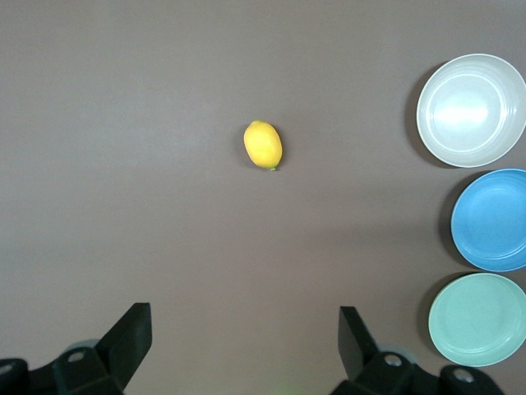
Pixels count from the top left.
need width of the lemon seen at (264,147) About 2.5 inches across.
Calculate the distance from the lemon seen at (264,147) to the blue plate seen at (488,220). ~18.0 inches
